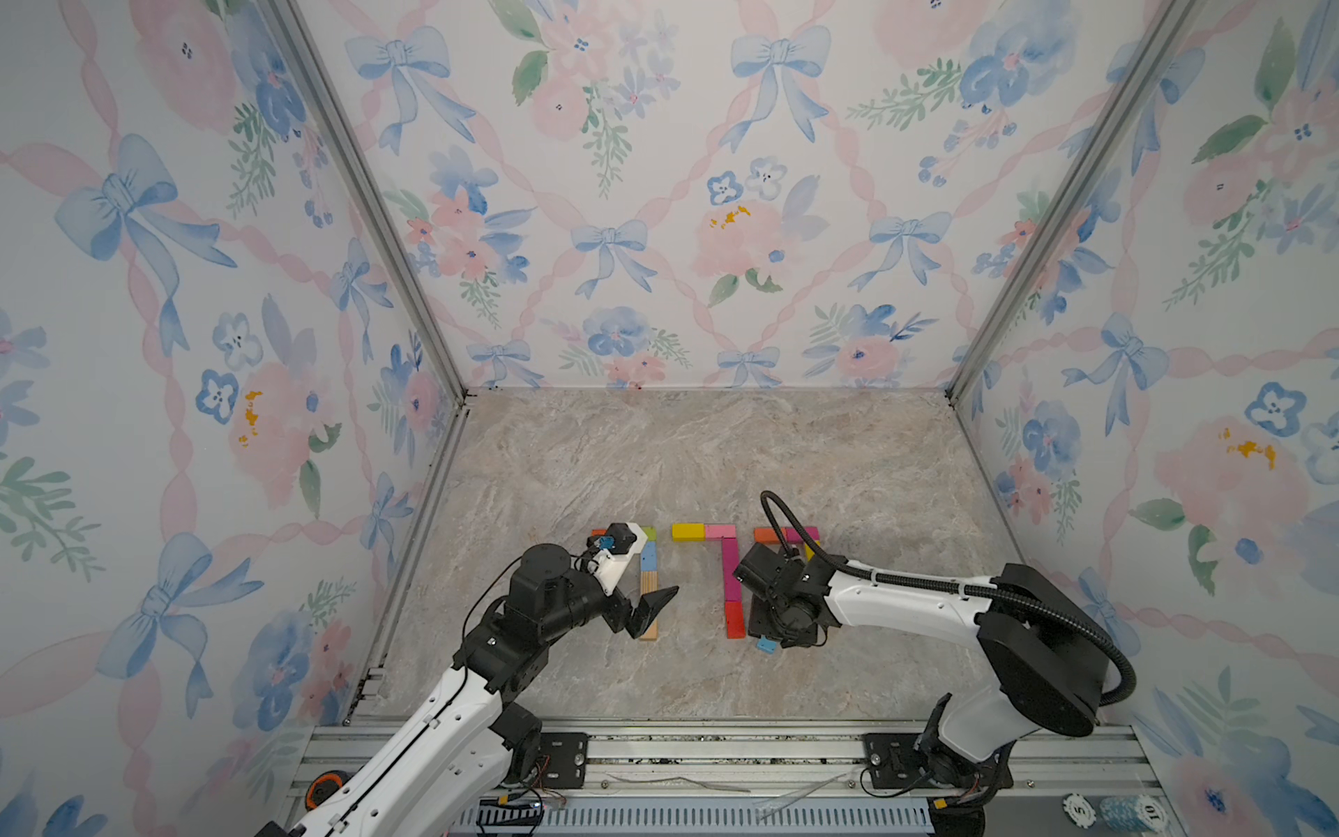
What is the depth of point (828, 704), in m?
0.812
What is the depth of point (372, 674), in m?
0.854
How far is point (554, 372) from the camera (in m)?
1.237
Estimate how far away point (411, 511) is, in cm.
107.6
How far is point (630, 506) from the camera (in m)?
1.041
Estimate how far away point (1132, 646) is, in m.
0.784
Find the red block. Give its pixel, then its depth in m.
(734, 611), 0.896 m
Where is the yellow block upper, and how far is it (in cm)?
(680, 532), 99.4 cm
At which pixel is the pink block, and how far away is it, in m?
(713, 531), 0.994 m
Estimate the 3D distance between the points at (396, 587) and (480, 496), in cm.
22.1
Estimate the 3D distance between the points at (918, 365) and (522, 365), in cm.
92.8
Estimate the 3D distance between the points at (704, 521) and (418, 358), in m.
0.697
